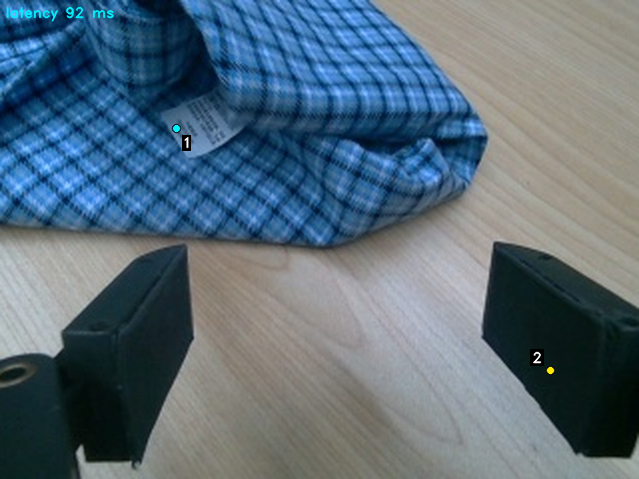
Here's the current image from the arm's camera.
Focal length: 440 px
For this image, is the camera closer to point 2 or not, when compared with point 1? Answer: yes
